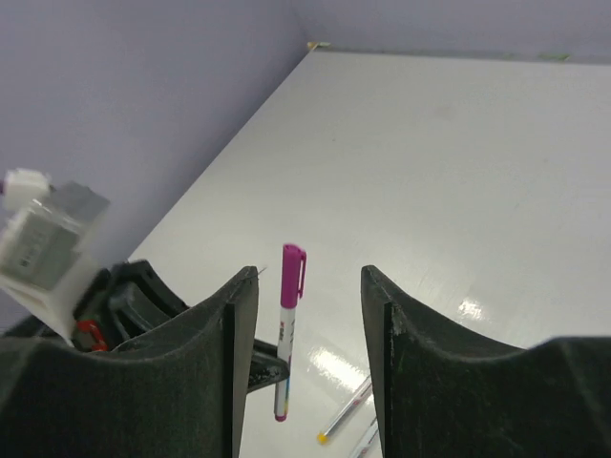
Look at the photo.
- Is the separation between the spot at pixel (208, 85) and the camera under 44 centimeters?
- No
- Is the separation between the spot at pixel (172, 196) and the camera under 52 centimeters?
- No
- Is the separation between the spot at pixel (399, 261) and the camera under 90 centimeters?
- Yes
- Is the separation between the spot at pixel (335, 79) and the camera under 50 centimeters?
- No
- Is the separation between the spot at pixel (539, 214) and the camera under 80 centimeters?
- Yes
